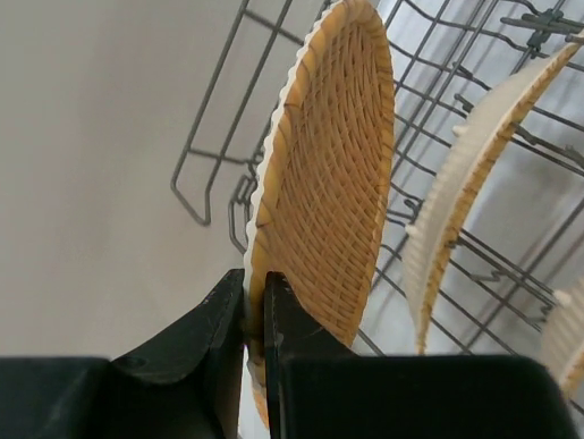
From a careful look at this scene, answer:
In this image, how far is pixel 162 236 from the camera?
52.8cm

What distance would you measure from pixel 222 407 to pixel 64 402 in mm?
54

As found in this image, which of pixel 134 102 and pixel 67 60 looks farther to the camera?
pixel 134 102

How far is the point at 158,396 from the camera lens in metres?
0.045

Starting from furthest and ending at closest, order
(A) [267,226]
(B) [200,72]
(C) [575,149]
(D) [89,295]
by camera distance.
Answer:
(D) [89,295]
(B) [200,72]
(C) [575,149]
(A) [267,226]

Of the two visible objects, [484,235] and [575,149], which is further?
[484,235]

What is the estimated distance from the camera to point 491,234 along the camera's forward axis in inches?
16.11

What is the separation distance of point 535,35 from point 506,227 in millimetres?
164

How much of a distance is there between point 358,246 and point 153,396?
8.24 inches

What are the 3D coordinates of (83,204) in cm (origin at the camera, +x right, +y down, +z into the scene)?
(-21.6, -1.5, 45.1)

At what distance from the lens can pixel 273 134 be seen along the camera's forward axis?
12.7 cm

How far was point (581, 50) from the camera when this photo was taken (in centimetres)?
36.6

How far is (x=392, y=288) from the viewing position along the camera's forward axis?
48.2 centimetres

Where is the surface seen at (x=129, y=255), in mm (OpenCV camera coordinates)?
(-190, 43, 513)

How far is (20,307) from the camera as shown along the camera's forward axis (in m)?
0.461

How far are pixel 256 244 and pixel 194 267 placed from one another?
1.553 ft

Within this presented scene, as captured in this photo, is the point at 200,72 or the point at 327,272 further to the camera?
the point at 200,72

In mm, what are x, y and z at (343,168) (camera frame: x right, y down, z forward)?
(25, -25, 216)

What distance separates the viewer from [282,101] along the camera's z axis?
129 mm

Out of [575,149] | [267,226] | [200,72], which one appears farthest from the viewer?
[200,72]

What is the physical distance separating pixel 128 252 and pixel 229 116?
196 millimetres

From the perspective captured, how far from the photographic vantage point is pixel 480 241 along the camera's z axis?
1.362ft

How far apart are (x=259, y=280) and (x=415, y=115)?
0.390 meters
